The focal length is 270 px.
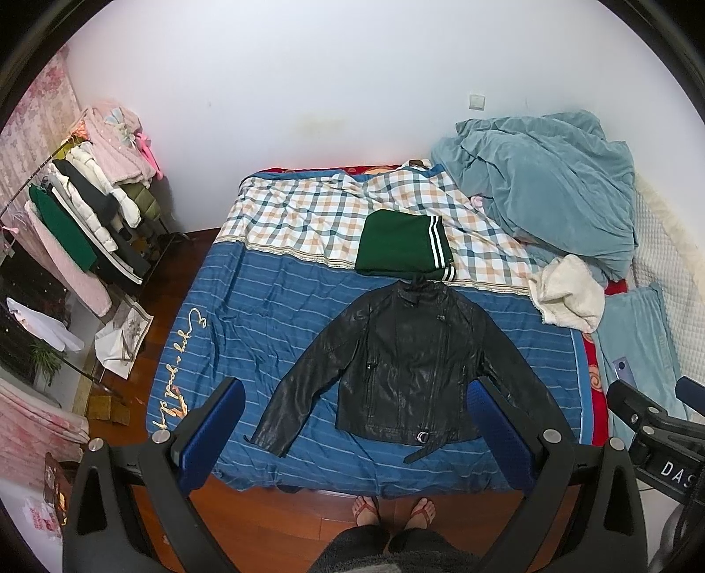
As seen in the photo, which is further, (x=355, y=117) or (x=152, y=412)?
(x=355, y=117)

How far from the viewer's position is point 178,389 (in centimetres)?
70.8

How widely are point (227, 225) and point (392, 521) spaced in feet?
5.035

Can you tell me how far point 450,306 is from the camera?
0.835m

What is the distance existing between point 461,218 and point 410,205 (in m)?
0.228

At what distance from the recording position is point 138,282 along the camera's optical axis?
1.300m

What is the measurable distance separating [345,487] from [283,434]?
0.216 meters

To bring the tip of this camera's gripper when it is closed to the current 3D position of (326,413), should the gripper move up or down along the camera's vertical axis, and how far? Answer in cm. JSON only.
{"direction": "down", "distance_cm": 27.8}

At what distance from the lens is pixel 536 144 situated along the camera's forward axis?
2.740 feet

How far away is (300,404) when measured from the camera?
67.9 centimetres

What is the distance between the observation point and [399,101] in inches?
42.81

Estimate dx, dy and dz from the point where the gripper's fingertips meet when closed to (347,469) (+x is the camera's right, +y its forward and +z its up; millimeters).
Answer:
(-21, 452, -403)

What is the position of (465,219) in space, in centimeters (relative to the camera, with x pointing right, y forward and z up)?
(46.2, 104.3, 32.6)

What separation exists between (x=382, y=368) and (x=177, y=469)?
28.05 inches

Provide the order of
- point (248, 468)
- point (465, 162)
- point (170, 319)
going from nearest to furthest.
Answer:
point (248, 468) < point (465, 162) < point (170, 319)

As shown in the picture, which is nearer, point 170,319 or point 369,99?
point 369,99

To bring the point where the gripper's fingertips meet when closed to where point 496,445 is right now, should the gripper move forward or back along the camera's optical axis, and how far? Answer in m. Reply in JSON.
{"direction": "back", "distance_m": 0.047}

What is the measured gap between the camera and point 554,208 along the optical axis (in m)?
0.789

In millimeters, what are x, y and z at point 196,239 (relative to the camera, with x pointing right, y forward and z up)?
(-1294, 1891, 459)

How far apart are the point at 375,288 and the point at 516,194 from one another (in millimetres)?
677

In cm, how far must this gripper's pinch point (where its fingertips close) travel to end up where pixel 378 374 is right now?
63.5

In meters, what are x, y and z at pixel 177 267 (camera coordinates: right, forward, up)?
(-1.367, 1.742, 0.220)

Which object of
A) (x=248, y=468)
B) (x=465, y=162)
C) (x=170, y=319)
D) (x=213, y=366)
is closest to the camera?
(x=248, y=468)

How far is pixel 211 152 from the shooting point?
4.416ft

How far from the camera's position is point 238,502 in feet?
2.828

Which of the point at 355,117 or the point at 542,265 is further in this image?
the point at 355,117

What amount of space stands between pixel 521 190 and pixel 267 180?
1.287 meters
